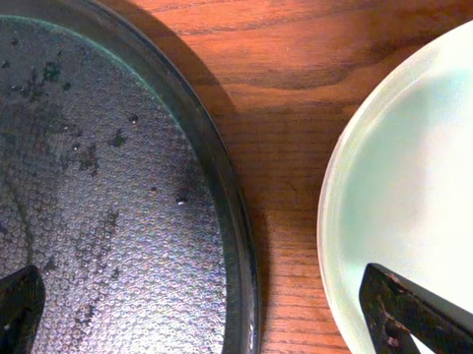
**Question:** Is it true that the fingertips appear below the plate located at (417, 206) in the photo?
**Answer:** Yes.

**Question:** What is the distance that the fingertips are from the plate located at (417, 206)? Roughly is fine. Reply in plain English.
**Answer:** Straight-line range from the fingertips to the plate located at (417, 206): 116 millimetres.

